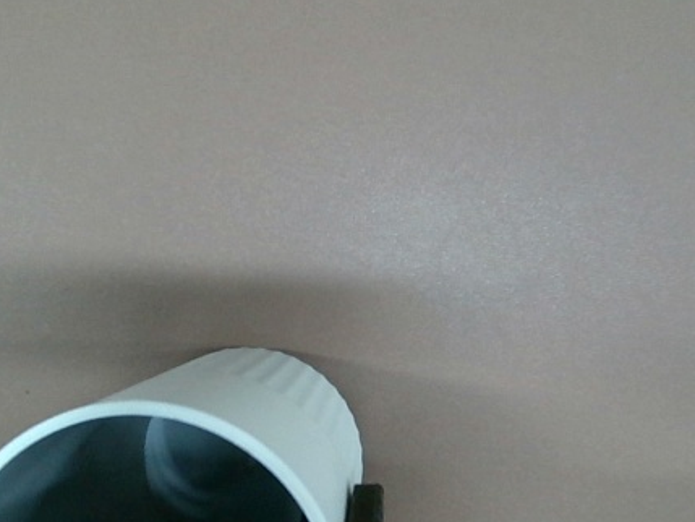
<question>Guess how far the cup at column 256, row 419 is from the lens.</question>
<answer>Maybe 13.9 centimeters.</answer>
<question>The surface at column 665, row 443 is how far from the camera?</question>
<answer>It's 21.3 centimeters away.</answer>
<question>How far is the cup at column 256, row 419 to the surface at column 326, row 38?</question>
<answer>It's about 13.5 centimeters.</answer>
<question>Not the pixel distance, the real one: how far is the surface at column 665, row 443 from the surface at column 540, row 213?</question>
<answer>About 9.4 centimeters, straight-line.</answer>
